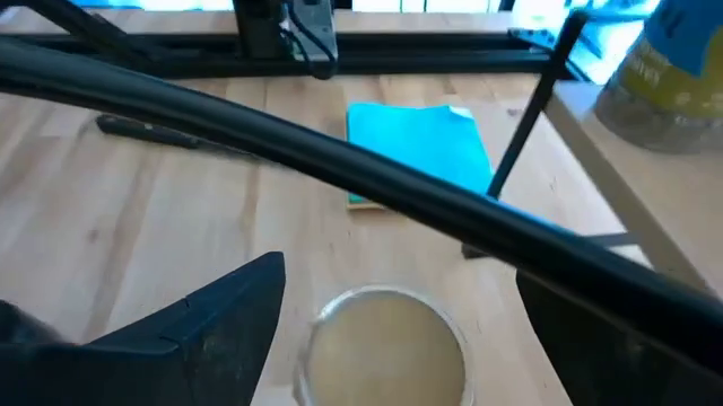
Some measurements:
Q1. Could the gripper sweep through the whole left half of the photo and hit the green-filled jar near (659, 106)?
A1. no

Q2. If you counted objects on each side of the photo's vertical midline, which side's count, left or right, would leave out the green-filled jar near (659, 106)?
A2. left

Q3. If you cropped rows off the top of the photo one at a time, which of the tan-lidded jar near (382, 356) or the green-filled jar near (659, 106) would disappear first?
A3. the green-filled jar

